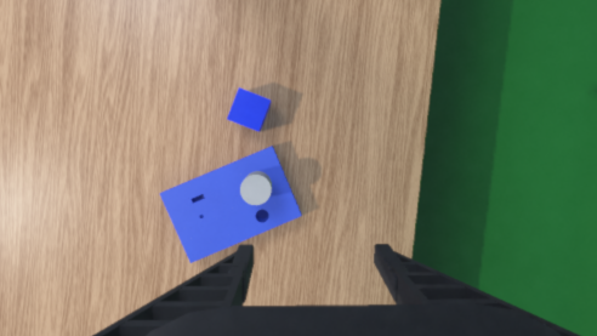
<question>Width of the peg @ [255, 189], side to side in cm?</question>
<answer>3.9</answer>
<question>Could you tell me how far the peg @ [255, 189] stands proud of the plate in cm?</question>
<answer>4.2</answer>
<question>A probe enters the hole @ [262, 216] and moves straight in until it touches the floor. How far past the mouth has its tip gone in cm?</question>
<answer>2.3</answer>
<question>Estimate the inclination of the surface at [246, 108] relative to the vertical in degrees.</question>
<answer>90</answer>
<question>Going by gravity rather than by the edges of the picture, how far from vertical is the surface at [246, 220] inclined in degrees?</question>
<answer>90</answer>
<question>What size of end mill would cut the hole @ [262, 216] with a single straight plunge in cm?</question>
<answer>1.8</answer>
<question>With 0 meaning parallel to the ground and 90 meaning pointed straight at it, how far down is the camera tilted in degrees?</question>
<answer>84</answer>
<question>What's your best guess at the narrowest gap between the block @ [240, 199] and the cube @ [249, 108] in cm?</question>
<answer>2.5</answer>
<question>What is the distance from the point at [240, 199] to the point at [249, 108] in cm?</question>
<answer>12.5</answer>
